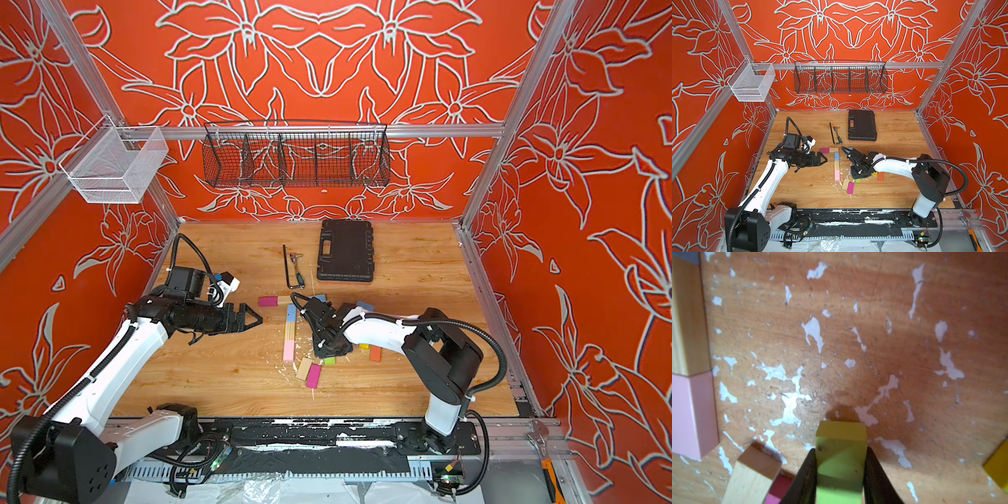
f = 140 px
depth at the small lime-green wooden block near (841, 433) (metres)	0.083
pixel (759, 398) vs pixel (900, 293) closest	pixel (900, 293)
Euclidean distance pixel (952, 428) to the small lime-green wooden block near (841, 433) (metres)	0.070
